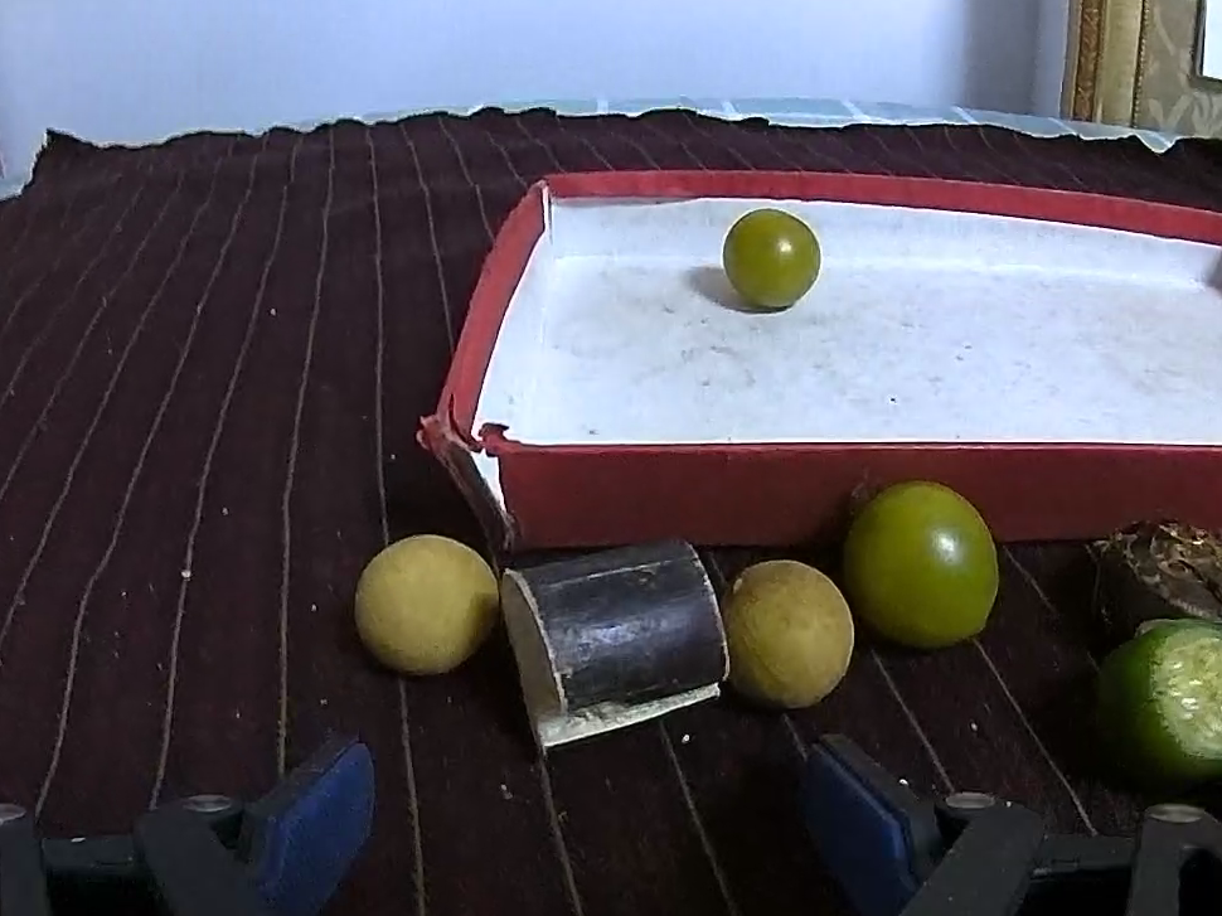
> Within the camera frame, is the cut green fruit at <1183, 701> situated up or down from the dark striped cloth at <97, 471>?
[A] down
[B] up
[A]
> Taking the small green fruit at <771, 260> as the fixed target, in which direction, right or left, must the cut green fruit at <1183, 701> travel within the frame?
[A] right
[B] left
[B]
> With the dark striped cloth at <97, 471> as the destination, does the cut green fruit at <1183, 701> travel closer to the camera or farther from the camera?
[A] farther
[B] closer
[A]
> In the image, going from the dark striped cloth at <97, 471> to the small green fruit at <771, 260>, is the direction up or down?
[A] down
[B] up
[B]
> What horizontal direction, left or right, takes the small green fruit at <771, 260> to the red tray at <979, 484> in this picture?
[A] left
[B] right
[B]
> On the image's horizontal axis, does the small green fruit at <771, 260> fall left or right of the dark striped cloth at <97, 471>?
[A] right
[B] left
[A]
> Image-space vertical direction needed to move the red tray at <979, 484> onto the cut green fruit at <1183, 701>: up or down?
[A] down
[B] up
[A]
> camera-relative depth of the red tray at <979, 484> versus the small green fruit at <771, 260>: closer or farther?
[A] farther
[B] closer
[B]
